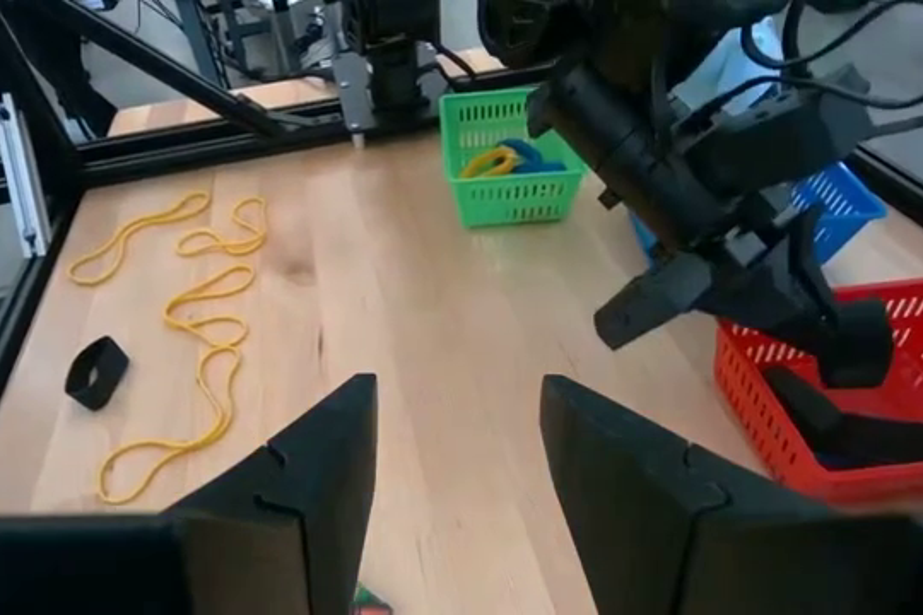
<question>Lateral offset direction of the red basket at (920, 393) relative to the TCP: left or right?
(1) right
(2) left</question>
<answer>1</answer>
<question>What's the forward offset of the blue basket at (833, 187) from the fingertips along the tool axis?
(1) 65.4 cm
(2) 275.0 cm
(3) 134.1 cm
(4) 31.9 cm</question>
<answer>4</answer>
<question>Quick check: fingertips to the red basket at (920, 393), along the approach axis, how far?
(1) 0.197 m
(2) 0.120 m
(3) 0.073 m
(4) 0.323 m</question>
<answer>1</answer>
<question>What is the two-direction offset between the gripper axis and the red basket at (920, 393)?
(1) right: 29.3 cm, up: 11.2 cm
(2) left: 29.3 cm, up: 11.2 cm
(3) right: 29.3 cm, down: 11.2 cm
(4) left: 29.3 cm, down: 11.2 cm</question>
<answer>3</answer>
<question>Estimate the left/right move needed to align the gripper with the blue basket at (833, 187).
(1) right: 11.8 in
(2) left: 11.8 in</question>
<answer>1</answer>
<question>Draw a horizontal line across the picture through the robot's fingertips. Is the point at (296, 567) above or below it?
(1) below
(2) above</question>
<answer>1</answer>
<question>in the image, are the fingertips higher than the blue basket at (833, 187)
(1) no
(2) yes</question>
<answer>1</answer>
